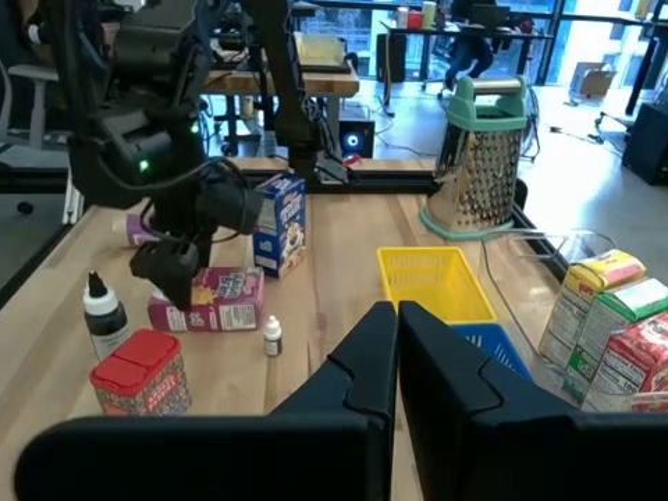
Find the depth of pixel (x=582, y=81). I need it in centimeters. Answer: About 430.2 cm.
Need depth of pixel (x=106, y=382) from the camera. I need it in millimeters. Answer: Estimated at 364 mm.
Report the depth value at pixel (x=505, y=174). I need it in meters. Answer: Somewhere near 0.706 m.
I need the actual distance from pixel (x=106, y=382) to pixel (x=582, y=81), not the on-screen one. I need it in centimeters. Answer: 506.5 cm or so.
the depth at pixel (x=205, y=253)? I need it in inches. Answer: Roughly 20.2 in.
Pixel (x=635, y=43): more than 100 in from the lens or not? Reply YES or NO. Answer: YES
